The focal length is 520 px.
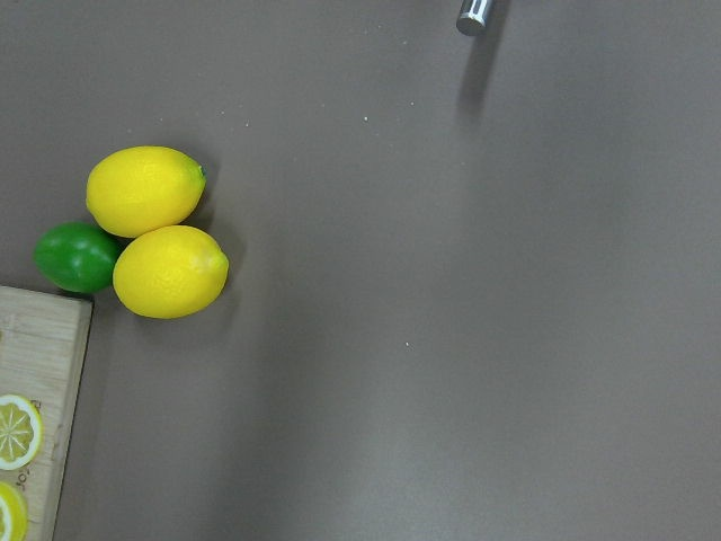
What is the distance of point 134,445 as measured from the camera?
0.414m

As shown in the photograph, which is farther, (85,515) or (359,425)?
(85,515)

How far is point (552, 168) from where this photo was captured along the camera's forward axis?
376 mm

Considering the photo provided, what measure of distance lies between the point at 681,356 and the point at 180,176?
1.217 feet

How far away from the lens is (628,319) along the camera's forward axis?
357 mm

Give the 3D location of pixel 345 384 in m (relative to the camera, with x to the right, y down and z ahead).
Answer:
(-0.012, 0.086, 0.388)

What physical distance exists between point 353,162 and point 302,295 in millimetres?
110

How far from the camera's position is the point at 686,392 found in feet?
1.134

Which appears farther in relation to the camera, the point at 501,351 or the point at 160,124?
the point at 160,124

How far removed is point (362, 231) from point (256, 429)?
171mm

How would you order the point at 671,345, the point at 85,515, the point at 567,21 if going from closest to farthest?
the point at 671,345
the point at 567,21
the point at 85,515

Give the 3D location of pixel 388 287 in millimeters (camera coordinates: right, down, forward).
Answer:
(20, 14, 389)

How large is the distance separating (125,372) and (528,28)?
413mm

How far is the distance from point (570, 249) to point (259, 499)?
0.293m

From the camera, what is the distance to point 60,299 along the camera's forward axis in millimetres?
421

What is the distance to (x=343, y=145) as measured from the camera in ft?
1.336

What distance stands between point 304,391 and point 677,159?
0.314 metres

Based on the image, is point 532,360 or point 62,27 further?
point 62,27

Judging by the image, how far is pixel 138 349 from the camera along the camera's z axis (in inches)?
16.60

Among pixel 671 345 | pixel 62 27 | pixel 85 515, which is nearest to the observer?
pixel 671 345

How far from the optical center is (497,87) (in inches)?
15.33

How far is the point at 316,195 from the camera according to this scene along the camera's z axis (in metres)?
0.407

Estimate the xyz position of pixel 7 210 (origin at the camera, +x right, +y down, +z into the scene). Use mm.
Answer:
(-313, -52, 459)
